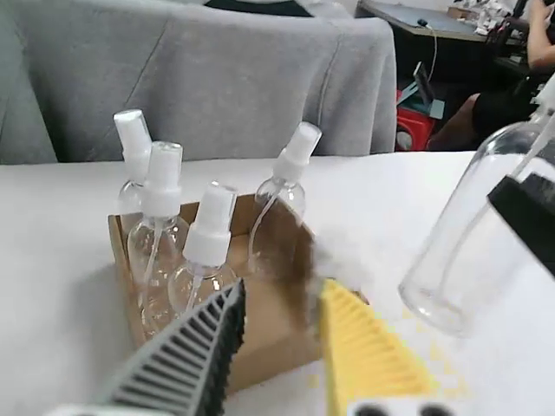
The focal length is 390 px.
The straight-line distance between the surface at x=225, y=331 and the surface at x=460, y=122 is 209.2 centimeters.
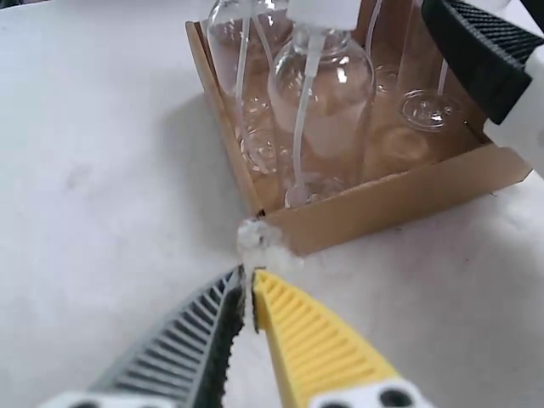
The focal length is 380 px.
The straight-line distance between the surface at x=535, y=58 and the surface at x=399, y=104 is 14.3 centimeters.
